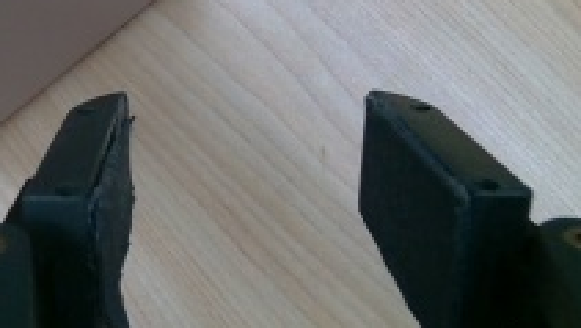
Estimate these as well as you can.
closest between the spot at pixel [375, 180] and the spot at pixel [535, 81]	The spot at pixel [375, 180]
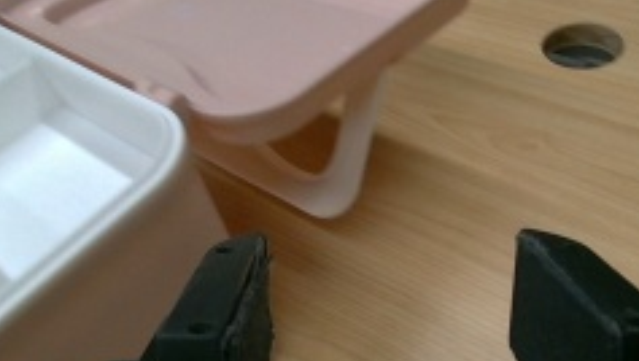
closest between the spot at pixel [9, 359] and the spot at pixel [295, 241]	The spot at pixel [9, 359]
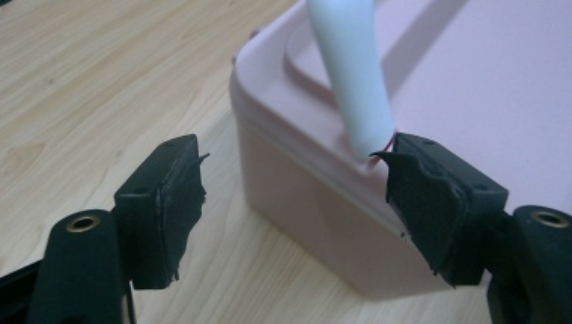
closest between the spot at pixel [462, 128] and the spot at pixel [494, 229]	The spot at pixel [494, 229]
